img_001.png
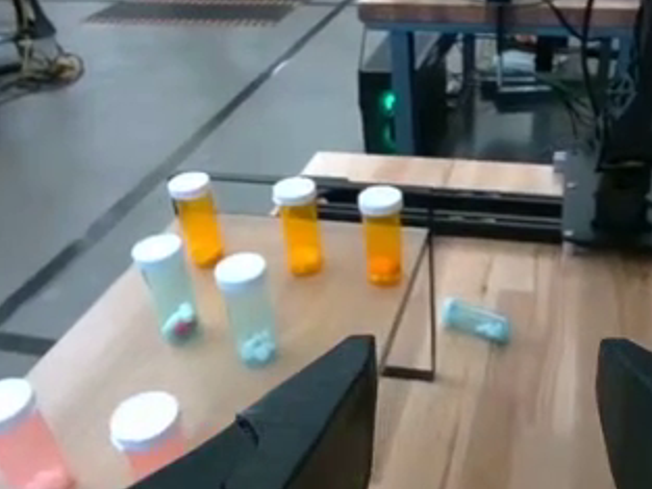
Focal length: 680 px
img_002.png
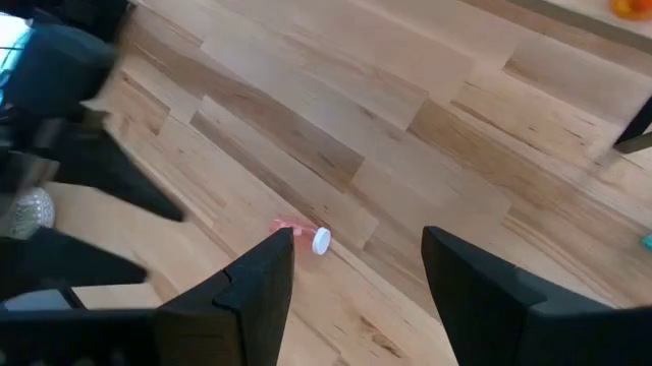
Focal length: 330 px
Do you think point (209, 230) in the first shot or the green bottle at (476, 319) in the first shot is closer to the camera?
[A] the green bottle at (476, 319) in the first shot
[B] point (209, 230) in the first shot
B
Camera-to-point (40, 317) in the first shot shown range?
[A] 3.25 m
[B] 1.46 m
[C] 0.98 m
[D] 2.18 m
D
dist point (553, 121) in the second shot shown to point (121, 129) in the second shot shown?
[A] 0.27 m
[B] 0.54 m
B
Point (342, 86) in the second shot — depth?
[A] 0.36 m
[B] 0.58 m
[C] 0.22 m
A
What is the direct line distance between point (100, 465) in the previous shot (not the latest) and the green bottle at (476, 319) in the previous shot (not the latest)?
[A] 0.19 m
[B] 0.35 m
B
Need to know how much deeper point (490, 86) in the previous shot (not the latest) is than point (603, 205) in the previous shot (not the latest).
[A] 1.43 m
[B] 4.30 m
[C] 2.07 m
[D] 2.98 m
C
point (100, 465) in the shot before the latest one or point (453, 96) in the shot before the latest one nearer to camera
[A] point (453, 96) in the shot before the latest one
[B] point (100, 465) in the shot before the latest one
B
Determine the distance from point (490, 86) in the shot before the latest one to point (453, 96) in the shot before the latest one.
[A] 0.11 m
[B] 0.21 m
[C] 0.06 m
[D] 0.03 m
B
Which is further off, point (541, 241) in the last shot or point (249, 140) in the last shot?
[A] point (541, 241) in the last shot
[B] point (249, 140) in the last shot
B
